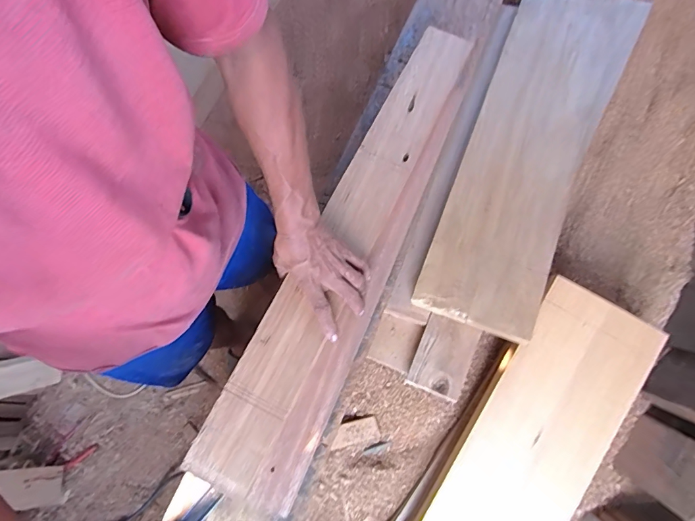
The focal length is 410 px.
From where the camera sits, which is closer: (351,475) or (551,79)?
(351,475)

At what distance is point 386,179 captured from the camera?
0.66 m

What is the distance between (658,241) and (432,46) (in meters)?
0.61

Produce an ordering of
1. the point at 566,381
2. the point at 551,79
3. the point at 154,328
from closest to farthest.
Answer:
the point at 154,328 → the point at 566,381 → the point at 551,79

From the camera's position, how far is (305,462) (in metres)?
0.56

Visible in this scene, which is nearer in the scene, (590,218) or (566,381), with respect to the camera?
(566,381)

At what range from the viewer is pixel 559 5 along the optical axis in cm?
92.8

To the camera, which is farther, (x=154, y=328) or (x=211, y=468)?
(x=154, y=328)

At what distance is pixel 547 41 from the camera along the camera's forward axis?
0.90 metres

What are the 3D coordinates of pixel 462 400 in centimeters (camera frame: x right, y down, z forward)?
(21.7, 26.6, 78.3)

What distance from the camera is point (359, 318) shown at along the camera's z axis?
0.62 m

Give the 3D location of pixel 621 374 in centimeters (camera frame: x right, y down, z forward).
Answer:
(45.2, 18.8, 68.4)

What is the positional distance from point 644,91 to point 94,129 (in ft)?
3.72

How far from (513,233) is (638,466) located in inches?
17.45

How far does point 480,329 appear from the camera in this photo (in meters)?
0.71

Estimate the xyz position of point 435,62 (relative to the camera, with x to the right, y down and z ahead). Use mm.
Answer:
(152, -343, 717)

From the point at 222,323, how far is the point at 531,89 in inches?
34.97

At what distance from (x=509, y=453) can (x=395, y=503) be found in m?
0.25

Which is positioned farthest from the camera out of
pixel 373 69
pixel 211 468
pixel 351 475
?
pixel 373 69

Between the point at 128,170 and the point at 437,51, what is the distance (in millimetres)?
598

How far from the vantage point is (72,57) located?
0.758ft

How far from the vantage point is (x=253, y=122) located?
453mm

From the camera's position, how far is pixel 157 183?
0.36 m
